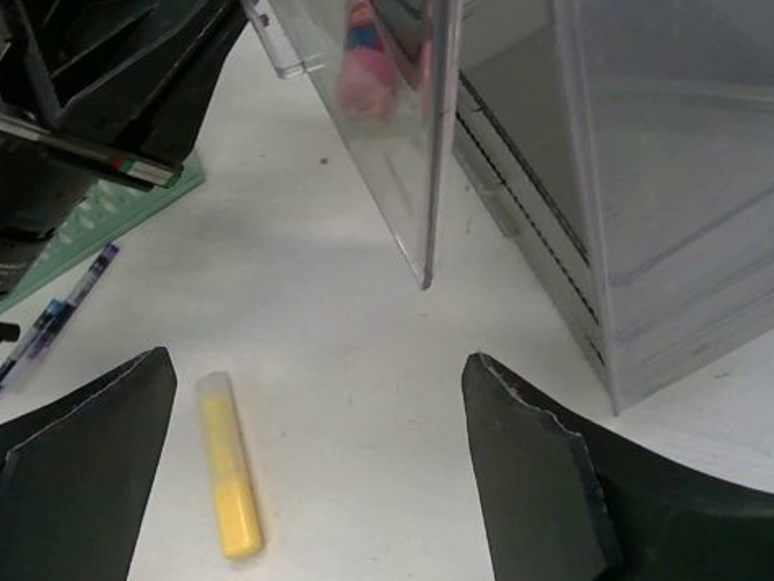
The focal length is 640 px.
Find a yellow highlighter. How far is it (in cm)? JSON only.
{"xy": [233, 492], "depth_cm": 37.6}
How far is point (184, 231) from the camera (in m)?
0.495
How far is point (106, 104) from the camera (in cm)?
23.1
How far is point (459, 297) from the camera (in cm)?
38.3
